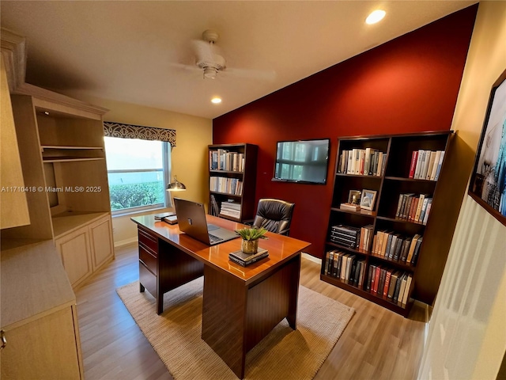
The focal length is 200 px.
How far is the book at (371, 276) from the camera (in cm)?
220.3
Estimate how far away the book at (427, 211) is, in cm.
185.6
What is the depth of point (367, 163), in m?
2.141
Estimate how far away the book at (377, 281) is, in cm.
216.0
